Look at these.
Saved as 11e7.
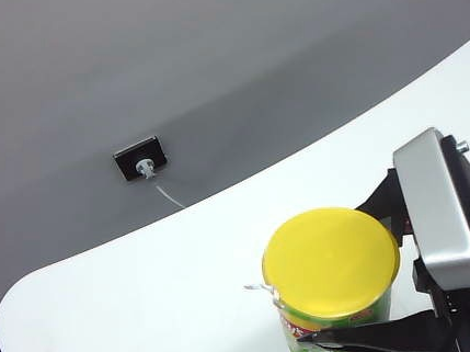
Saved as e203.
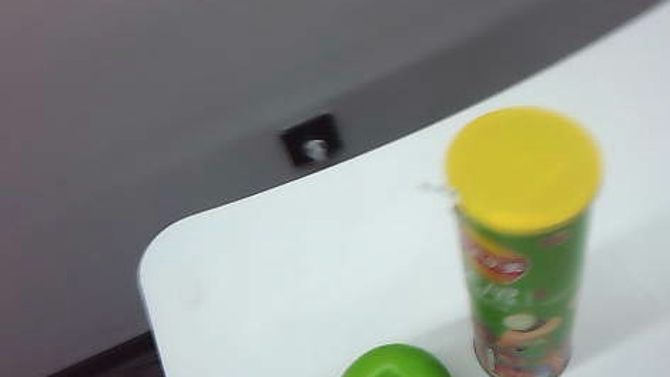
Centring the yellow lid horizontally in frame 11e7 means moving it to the left.
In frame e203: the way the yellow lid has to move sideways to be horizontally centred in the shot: left.
